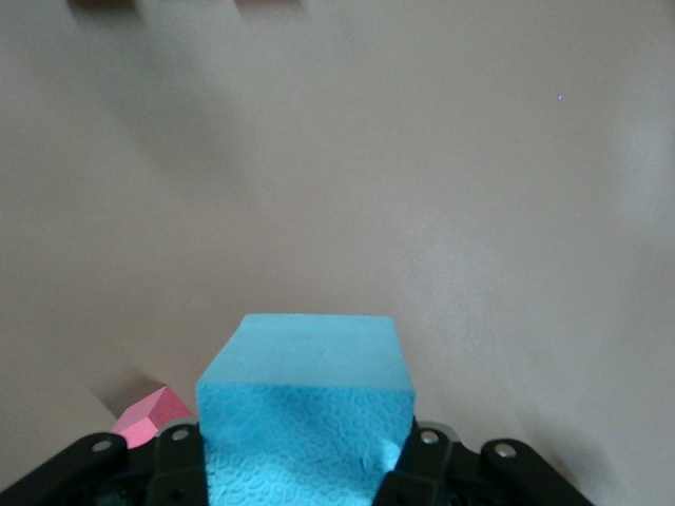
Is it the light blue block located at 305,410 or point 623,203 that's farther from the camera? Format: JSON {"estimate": "point 623,203"}
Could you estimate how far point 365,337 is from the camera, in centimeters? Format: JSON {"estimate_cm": 14}
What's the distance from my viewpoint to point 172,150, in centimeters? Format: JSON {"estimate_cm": 40}
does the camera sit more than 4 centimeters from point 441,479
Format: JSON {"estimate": true}
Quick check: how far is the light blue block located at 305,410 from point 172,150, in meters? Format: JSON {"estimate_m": 0.37}
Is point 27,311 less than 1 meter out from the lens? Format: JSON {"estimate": true}
